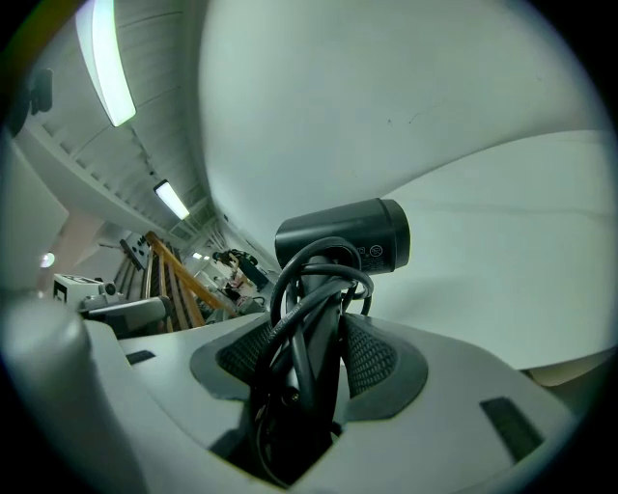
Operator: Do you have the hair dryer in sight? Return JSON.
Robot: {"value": true}
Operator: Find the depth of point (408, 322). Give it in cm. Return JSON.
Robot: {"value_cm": 16}
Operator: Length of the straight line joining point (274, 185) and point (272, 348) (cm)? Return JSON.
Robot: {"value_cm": 111}
